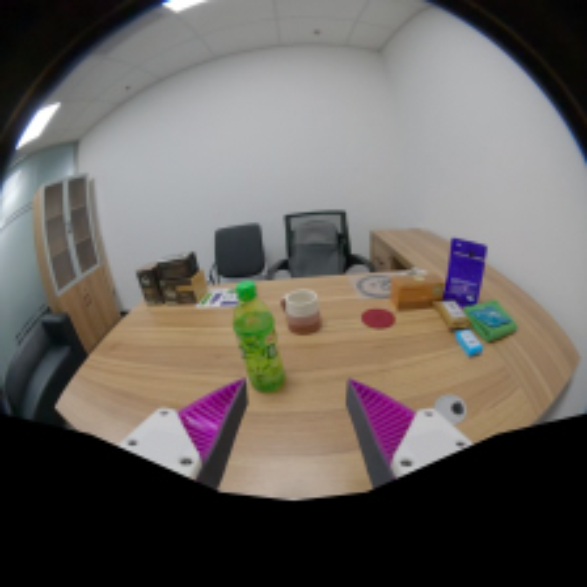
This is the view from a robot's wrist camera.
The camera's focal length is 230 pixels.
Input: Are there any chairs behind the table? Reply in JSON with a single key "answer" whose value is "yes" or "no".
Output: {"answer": "yes"}
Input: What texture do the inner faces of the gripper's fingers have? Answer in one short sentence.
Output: They have a ridged texture.
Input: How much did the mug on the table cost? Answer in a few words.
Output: Can't tell from the photo.
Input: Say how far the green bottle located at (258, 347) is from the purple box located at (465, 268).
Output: 576 millimeters
